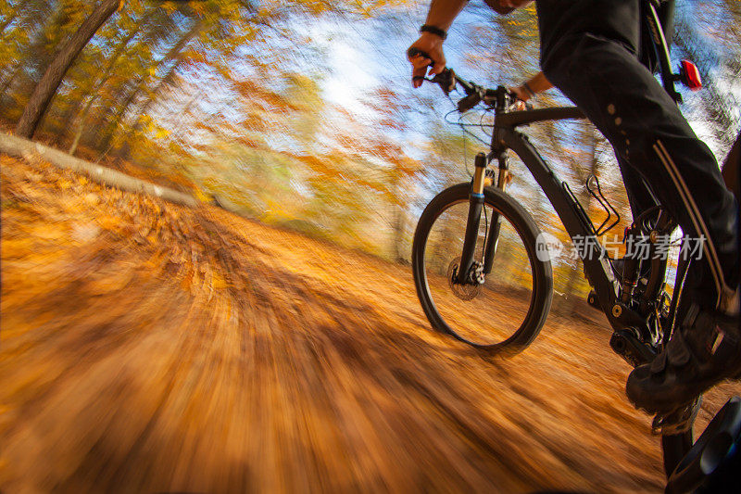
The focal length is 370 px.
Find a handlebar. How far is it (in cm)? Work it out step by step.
Position in the image: (468, 87)
Edge pixels: (407, 55), (508, 107)
Apparent size = √((508 − 407)² + (107 − 55)²) = 114 px
Physical size ≈ 42.2 cm
Depth = focal length × physical size ÷ apparent size = 370 × 42.2 ÷ 114 = 137.0 cm
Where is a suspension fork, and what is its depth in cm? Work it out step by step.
Position in the image: (472, 218)
Edge pixels: (463, 283), (483, 153)
Apparent size = √((483 − 463)² + (283 − 153)²) = 132 px
Physical size ≈ 48.4 cm
Depth = focal length × physical size ÷ apparent size = 370 × 48.4 ÷ 132 = 135.7 cm
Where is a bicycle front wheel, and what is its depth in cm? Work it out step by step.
Position in the image: (494, 291)
Edge pixels: (444, 191), (520, 350)
Apparent size = √((520 − 444)² + (350 − 191)²) = 176 px
Physical size ≈ 70.0 cm
Depth = focal length × physical size ÷ apparent size = 370 × 70.0 ÷ 176 = 147.2 cm
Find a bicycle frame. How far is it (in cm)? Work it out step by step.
Position in the image: (563, 205)
Edge pixels: (511, 112), (628, 325)
Apparent size = √((628 − 511)² + (325 − 112)²) = 243 px
Physical size ≈ 74.9 cm
Depth = focal length × physical size ÷ apparent size = 370 × 74.9 ÷ 243 = 114.0 cm
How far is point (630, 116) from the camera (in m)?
0.80
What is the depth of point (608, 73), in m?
0.81
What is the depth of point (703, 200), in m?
0.73
